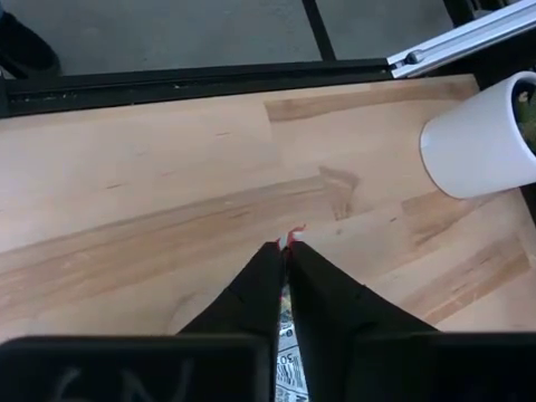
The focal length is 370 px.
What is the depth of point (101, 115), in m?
0.198
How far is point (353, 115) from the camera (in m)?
0.273
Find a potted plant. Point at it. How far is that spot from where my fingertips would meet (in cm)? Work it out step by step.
Where the fingertips would meet: pixel (292, 261), depth ~ 10.9 cm
Potted plant: pixel (506, 143), depth ~ 23.2 cm
Ahead = object depth - fingertip depth = 23.2 - 10.9 = 12.3 cm
Right of the fingertips ~ 15.0 cm
Down from the fingertips ~ -5.5 cm
Distance = sqrt(ahead**2 + right**2 + down**2) = sqrt(12.3**2 + 15.0**2 + (-5.5)**2) = 20.2 cm
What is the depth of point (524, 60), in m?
0.314
